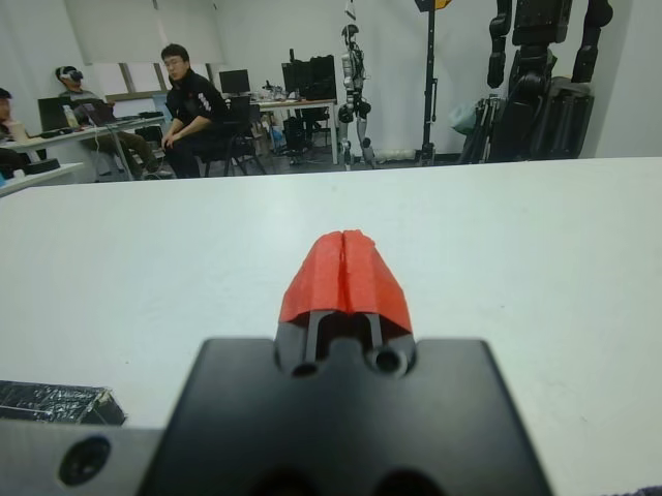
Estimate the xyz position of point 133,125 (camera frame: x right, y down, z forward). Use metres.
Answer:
(-1.941, -1.329, 2.872)

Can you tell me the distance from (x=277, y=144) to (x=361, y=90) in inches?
65.05

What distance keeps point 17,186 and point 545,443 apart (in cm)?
123.7

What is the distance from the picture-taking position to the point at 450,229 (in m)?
0.341

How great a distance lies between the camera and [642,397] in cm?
14.9

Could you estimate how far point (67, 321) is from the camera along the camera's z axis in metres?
0.256

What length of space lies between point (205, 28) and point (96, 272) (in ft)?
14.944

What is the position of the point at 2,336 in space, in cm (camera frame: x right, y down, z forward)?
(-28.0, 5.7, 24.6)

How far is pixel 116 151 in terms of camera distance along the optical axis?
9.562 feet

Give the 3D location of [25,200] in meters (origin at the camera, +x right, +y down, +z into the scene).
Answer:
(-0.709, -0.149, 0.675)

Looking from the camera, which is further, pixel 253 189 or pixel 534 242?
pixel 253 189

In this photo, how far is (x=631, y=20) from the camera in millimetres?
1514

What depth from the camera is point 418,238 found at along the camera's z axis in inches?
13.06

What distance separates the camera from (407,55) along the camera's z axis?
9.148 feet

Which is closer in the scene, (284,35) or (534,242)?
(534,242)

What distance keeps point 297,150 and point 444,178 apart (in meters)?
3.729

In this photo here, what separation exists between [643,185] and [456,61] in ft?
9.431

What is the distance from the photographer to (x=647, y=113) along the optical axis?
5.325 feet

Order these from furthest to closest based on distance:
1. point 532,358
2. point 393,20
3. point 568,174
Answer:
point 393,20
point 568,174
point 532,358

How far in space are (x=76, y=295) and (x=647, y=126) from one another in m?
2.493

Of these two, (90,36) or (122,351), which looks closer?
(122,351)

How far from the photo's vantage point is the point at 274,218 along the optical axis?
0.425 meters

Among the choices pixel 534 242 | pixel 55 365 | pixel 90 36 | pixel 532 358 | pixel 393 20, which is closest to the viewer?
pixel 532 358
